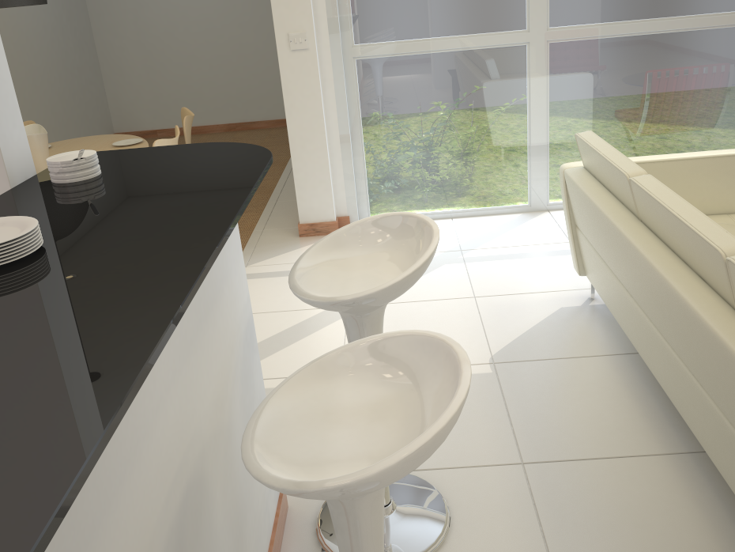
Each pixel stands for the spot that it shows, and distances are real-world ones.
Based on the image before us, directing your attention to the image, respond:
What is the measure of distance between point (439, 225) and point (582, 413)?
235cm

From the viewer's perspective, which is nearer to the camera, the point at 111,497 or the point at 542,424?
the point at 111,497

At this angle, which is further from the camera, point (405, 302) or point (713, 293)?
point (405, 302)

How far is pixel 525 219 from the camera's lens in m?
4.91

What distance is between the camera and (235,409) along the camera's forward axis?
1.89m

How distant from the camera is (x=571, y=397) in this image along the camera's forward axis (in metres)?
2.91

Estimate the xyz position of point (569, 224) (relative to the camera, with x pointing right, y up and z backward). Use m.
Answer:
(1.01, 0.26, -3.49)

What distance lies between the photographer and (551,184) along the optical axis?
4.97 meters

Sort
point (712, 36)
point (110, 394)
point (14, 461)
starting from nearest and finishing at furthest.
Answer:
point (14, 461) < point (110, 394) < point (712, 36)

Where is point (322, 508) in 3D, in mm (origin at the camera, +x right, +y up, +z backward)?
(-153, -782, -2415)

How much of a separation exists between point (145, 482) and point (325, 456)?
0.31 meters

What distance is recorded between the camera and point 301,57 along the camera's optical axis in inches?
177

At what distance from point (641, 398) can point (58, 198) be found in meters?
2.29

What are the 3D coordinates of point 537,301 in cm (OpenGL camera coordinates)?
(91, -14, -373)

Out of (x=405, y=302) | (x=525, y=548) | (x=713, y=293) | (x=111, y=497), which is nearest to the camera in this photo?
(x=111, y=497)

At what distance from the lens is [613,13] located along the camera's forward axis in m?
4.50

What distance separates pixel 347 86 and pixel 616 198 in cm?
237

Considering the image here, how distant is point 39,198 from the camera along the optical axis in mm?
1870

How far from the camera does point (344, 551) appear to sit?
1425mm

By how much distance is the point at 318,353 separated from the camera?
344 centimetres

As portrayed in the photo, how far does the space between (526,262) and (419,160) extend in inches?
46.2

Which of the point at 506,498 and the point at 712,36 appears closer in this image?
the point at 506,498

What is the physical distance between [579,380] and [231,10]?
22.8 feet
